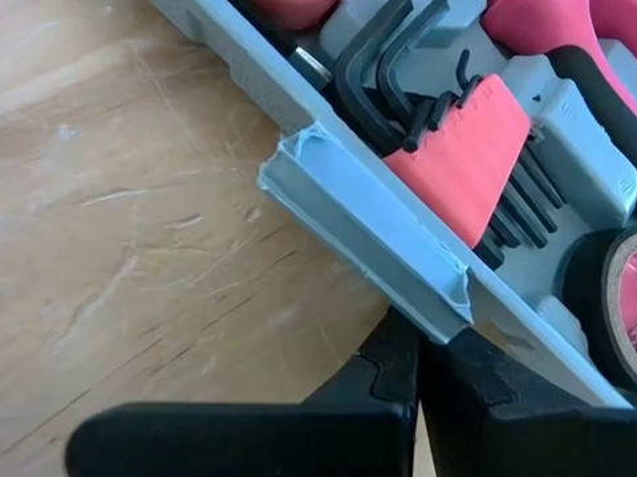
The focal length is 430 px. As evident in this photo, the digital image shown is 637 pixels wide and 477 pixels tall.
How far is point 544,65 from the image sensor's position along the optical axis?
0.11 metres

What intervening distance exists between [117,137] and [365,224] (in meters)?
0.06

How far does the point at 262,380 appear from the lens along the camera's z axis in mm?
93

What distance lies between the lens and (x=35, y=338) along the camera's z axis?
3.29 inches

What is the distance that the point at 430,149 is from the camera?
3.35 inches

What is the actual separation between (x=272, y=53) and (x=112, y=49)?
3.6cm

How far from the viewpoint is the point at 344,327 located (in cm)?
9.9

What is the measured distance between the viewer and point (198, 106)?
0.10m

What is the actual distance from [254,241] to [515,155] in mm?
62

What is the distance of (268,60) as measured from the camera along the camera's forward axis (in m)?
0.08

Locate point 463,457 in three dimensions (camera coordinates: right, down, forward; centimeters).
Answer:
(2.2, 3.3, 6.2)

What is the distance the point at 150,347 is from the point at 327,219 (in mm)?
46

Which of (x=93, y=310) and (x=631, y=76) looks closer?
(x=93, y=310)

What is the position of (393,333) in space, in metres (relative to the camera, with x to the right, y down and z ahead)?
(0.014, 0.018, 0.080)

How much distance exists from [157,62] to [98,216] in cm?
3.4

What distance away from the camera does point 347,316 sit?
0.327 feet

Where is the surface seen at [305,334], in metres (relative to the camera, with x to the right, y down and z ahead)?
(-0.003, 0.022, 0.097)

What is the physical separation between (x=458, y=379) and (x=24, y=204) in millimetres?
84

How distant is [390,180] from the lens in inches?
3.11

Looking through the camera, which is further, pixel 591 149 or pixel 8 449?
pixel 591 149

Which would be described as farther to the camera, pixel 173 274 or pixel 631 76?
pixel 631 76
